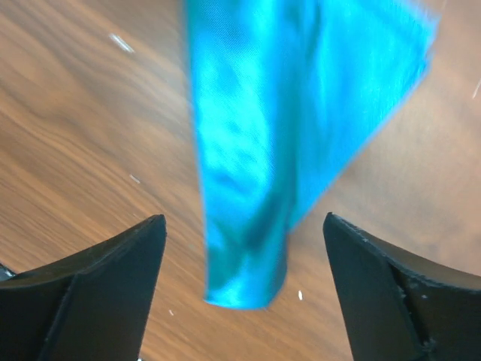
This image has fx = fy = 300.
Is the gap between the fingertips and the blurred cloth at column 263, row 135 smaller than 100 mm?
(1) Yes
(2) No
(1) Yes
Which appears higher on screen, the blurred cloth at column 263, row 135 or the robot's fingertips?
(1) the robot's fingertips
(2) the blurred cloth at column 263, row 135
(2) the blurred cloth at column 263, row 135
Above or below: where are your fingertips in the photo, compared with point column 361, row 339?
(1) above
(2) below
(1) above
